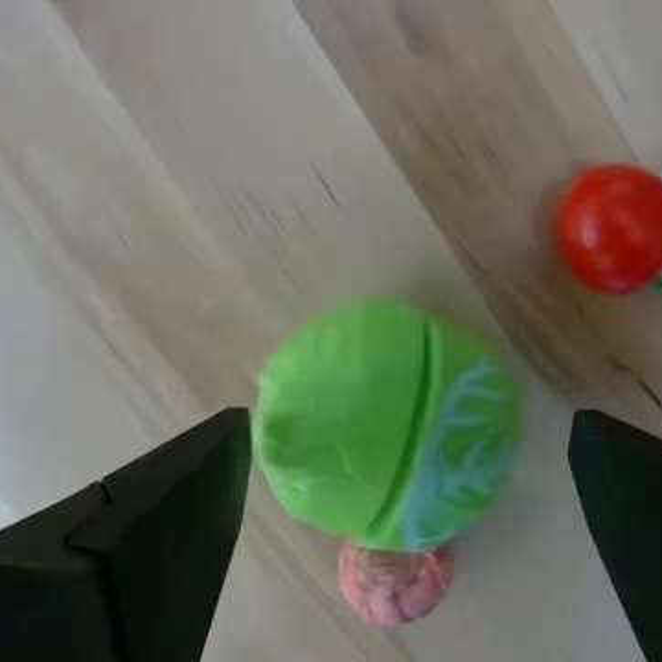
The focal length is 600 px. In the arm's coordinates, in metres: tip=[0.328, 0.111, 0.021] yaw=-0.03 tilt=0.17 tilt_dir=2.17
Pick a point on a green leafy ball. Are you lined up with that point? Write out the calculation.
Green leafy ball: pixel (388, 429)
Going straight down, the gripper lands at: (425, 440)
Error right in the picture ≈ -0.007 m
Error up in the picture ≈ 0.005 m
Picture right, in the arm's axes = (cos(yaw), sin(yaw)) = (cos(-0.03), sin(-0.03)) = (1.000, -0.030)
Picture up, in the arm's axes = (-sin(yaw), cos(yaw)) = (0.030, 1.000)
Move = error right * picture right + error up * picture up = -0.007 * (1.000, -0.030) + 0.005 * (0.030, 1.000) = (-0.007, 0.005) m
Goal = tip + move = (0.328, 0.111) + (-0.007, 0.005) = (0.321, 0.116) m
Length of the move = sqrt((-0.007)^2 + 0.005^2) = 0.009 m
Lined up (within 0.02 m)? 0.009 < 0.02, so yes
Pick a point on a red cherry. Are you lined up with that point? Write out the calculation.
Red cherry: pixel (622, 228)
Going straight down, the gripper lands at: (425, 440)
Error right in the picture ≈ 0.035 m
Error up in the picture ≈ 0.037 m
Picture right, in the arm's axes = (cos(yaw), sin(yaw)) = (cos(-0.03), sin(-0.03)) = (1.000, -0.030)
Picture up, in the arm's axes = (-sin(yaw), cos(yaw)) = (0.030, 1.000)
Move = error right * picture right + error up * picture up = 0.035 * (1.000, -0.030) + 0.037 * (0.030, 1.000) = (0.036, 0.036) m
Goal = tip + move = (0.328, 0.111) + (0.036, 0.036) = (0.364, 0.147) m
Length of the move = sqrt(0.036^2 + 0.036^2) = 0.051 m
Lined up (within 0.02 m)? 0.051 >= 0.02, so no
